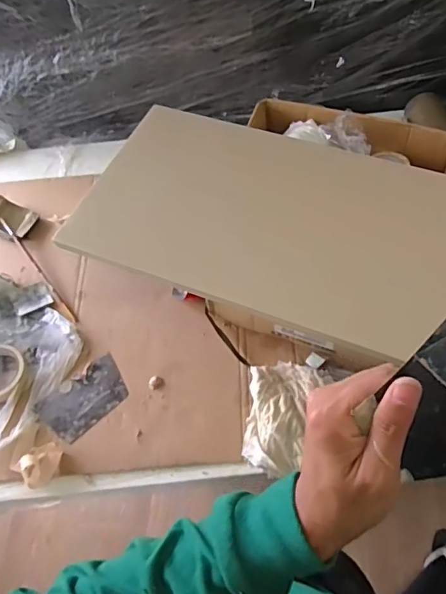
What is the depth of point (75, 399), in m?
0.822
